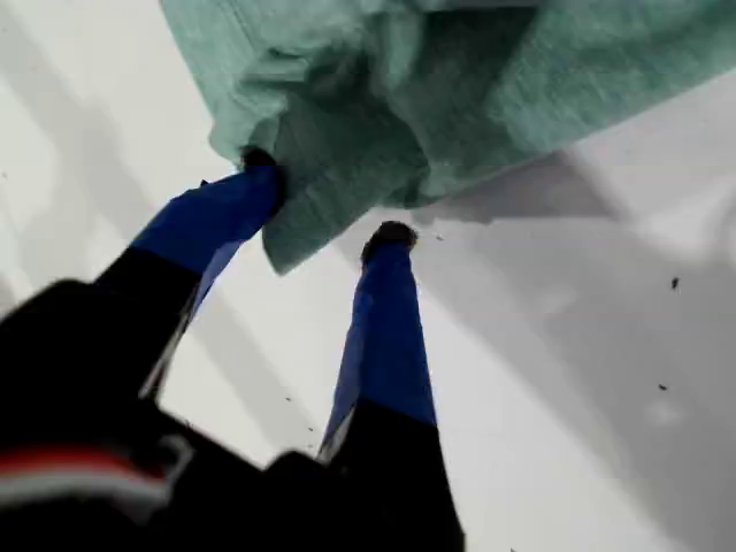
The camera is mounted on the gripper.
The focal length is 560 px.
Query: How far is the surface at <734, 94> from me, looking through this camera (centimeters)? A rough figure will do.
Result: It's roughly 10 centimeters from the lens.
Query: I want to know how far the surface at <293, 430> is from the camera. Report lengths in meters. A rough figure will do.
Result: It's roughly 0.24 meters from the lens.
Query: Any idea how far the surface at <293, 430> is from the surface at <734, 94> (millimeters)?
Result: Straight line: 193 millimeters.
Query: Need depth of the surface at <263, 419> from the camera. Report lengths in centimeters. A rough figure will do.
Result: Roughly 25 centimeters.
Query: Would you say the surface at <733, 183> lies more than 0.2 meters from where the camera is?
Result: No.
